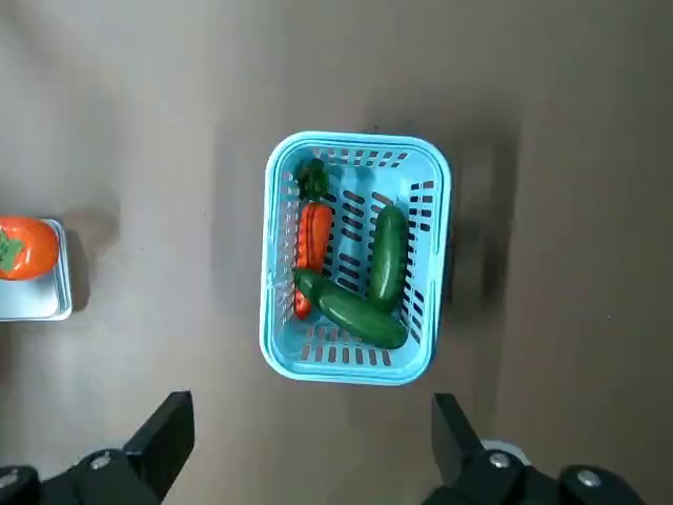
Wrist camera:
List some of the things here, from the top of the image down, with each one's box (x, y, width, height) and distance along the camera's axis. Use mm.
blue plastic basket: [260, 132, 191, 253], 578 mm
orange carrot: [294, 202, 38, 117], 550 mm
green cucumber: [368, 205, 40, 107], 553 mm
orange persimmon: [0, 217, 59, 64], 510 mm
silver metal tray: [0, 219, 73, 103], 580 mm
green cucumber: [294, 269, 113, 80], 521 mm

